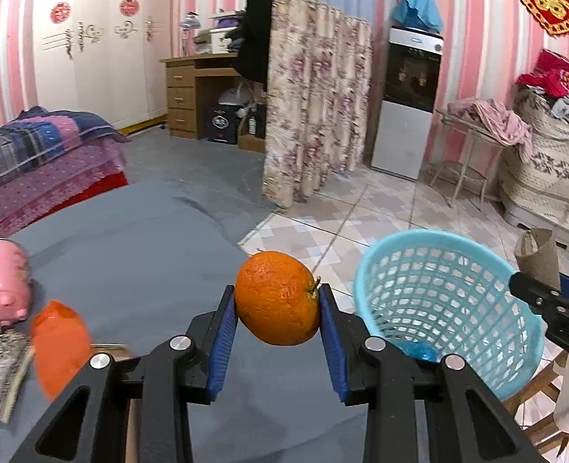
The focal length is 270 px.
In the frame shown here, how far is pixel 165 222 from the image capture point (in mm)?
326

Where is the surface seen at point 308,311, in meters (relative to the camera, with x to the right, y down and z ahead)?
(0.010, 0.032, 0.105)

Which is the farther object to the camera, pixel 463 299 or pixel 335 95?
pixel 335 95

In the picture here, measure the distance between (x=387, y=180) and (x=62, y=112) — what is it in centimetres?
204.9

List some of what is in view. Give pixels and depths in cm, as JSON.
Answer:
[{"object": "basket", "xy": [373, 266], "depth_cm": 30.3}, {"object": "orange scrap", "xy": [58, 349], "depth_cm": 15.6}, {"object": "grey-covered table", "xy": [171, 254], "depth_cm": 28.3}]

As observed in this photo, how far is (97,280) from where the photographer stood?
23.7 cm

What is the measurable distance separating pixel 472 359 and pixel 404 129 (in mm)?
1598

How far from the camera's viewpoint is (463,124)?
119.7cm

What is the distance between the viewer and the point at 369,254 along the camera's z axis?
295mm

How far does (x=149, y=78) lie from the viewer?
228.5 centimetres

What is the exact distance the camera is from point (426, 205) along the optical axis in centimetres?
145.5

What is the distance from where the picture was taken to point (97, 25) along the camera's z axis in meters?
1.474

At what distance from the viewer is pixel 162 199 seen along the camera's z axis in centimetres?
36.3

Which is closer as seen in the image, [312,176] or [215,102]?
[312,176]

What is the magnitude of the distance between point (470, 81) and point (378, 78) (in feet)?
2.364

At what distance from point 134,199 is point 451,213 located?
1606mm

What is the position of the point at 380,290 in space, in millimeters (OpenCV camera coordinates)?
(134, 82, 359)
